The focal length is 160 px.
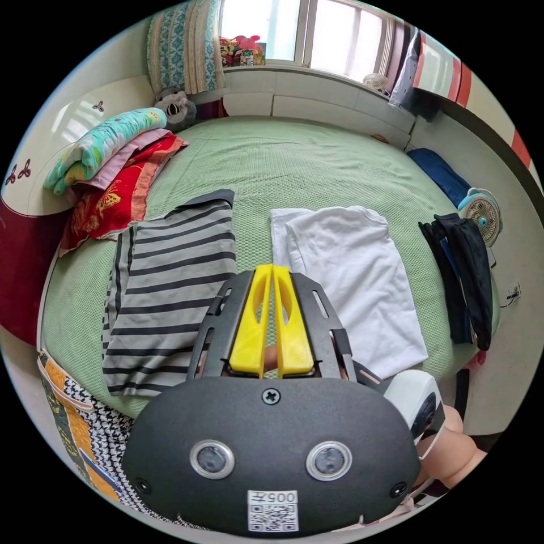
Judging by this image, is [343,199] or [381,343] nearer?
[381,343]

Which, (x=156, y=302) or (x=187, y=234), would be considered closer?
(x=156, y=302)

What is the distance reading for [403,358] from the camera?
22.7 cm

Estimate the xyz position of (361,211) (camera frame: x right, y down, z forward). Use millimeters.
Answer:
(225, -164, 348)

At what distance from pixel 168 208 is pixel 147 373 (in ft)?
1.318

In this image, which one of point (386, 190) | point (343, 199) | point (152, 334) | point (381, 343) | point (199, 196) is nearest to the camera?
point (152, 334)

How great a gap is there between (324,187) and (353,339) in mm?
408

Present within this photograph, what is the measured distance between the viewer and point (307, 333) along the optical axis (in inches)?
2.96

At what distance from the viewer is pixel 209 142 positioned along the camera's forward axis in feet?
1.919

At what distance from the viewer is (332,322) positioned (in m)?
0.079

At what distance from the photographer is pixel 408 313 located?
270 mm

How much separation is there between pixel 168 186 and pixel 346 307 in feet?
2.023

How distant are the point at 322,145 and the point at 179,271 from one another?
84.9 cm

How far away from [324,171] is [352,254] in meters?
0.346

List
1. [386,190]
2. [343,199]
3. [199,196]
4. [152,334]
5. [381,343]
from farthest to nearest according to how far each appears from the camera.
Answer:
[386,190], [343,199], [199,196], [381,343], [152,334]

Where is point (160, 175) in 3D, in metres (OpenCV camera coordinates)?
(-0.439, -0.390, 0.453)

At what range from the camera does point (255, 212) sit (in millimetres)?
353

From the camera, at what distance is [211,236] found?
0.855 ft

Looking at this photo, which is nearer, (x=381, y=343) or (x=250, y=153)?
(x=381, y=343)

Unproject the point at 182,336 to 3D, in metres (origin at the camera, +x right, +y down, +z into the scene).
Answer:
(-0.133, 0.089, 0.202)

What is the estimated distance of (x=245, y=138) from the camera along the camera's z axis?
23.61 inches

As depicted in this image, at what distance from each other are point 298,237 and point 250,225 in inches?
4.16

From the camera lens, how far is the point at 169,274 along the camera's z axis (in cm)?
23.8
